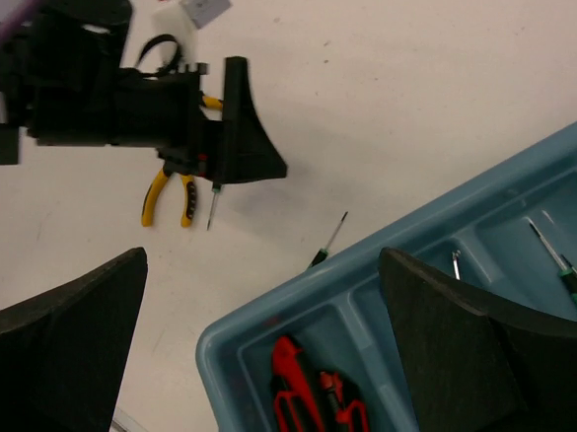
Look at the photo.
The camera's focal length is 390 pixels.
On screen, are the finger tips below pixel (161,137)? yes
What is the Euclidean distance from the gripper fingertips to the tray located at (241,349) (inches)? 9.5
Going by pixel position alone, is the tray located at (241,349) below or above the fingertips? below
